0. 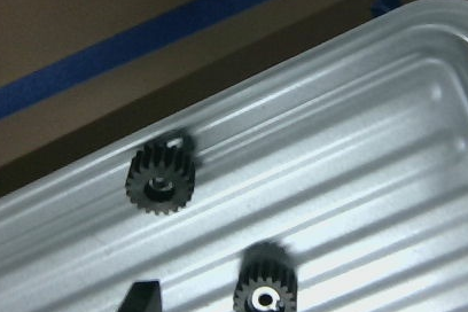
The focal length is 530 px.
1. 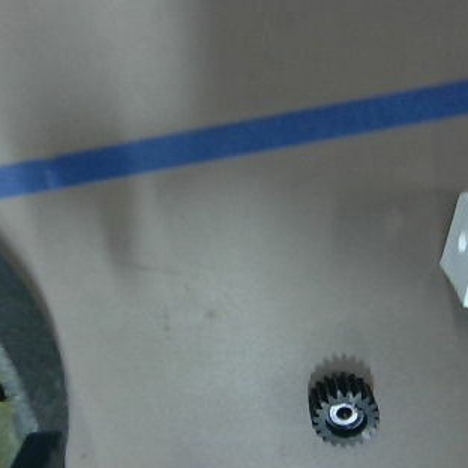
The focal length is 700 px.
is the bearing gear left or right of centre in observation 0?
Left
